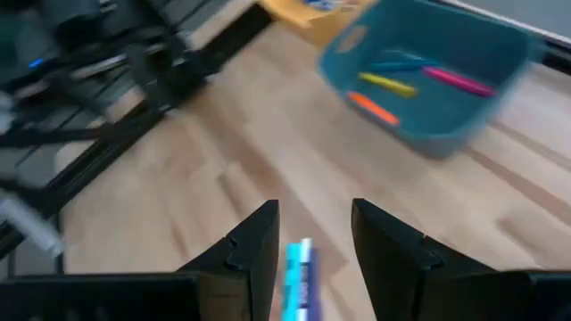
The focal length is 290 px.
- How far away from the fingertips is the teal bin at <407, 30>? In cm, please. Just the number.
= 37.5
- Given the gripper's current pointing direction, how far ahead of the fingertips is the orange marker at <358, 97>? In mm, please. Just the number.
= 280
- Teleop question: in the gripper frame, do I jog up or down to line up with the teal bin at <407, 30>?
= up
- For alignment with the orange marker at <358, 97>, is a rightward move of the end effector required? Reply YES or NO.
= YES
